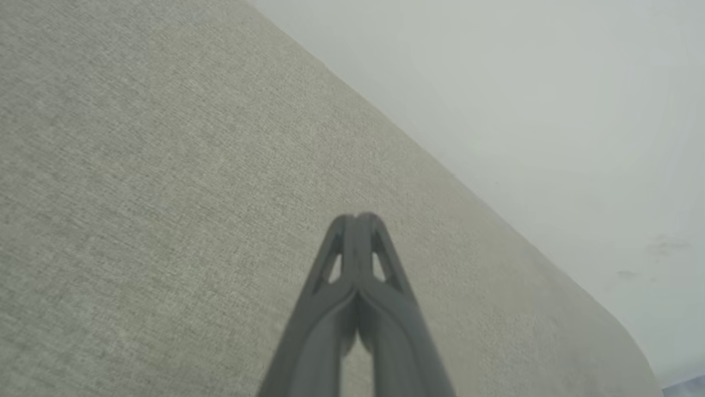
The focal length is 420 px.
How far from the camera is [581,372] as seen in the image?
15.29 inches

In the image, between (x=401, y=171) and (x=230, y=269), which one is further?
(x=401, y=171)

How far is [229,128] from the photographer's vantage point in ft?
0.883

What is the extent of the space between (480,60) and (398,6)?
0.451 feet

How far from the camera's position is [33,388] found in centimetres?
13.9

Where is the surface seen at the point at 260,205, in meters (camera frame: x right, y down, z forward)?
(-0.053, 0.004, 0.247)

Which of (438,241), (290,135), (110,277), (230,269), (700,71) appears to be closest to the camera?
(110,277)

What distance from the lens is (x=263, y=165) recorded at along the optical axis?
269mm

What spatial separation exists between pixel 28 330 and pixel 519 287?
375 mm

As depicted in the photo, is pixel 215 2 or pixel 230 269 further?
pixel 215 2

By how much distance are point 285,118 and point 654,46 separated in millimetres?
540

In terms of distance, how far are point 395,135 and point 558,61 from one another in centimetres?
32.0

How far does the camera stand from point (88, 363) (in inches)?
5.99

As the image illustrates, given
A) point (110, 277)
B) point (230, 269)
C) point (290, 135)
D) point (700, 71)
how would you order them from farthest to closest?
point (700, 71)
point (290, 135)
point (230, 269)
point (110, 277)

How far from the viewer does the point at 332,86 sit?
40.2 centimetres

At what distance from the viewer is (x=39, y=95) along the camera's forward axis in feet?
0.646

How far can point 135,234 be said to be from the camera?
189 millimetres

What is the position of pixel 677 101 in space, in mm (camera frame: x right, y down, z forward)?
(479, -144, 596)

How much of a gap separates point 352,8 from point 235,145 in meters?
0.389

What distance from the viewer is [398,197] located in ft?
1.152

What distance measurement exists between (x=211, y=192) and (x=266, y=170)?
45 millimetres

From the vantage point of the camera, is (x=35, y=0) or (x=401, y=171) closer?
(x=35, y=0)

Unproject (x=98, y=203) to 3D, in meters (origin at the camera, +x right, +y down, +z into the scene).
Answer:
(-0.109, 0.002, 0.186)
